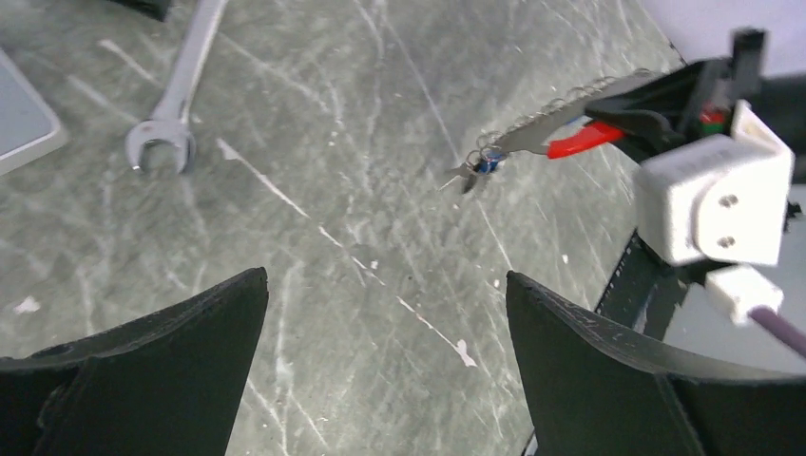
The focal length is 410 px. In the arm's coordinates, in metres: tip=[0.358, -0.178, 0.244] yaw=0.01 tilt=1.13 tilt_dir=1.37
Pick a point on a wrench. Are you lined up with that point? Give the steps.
Wrench: at (181, 85)
Going straight down, the gripper lands at: (290, 297)
Offset right in the picture ≈ -0.102 m
Offset up in the picture ≈ 0.171 m
Picture right, in the arm's axes = (cos(yaw), sin(yaw)) = (cos(0.01), sin(0.01)) = (1.000, 0.010)
Picture up, in the arm's axes = (-sin(yaw), cos(yaw)) = (-0.010, 1.000)
Move = offset right × picture right + offset up × picture up = -0.102 × (1.000, 0.010) + 0.171 × (-0.010, 1.000) = (-0.104, 0.170) m
Target = tip + move = (0.358, -0.178) + (-0.104, 0.170) = (0.254, -0.008) m
Distance to move = √((-0.104)² + 0.170²) = 0.199 m
Lined up (within 0.02 m)? 0.199 ≥ 0.02, so no
